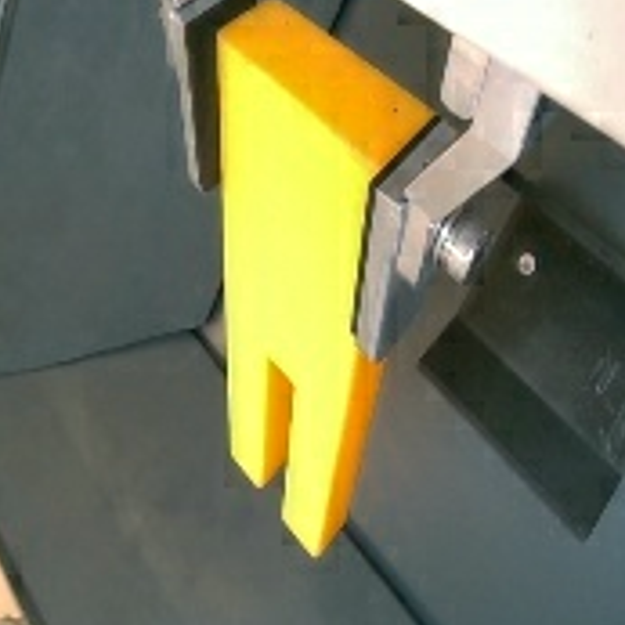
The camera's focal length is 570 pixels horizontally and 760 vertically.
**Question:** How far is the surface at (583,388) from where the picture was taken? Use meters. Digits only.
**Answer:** 0.345

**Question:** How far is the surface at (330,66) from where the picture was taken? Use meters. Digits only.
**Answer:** 0.126

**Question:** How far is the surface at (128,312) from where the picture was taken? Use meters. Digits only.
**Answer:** 0.477

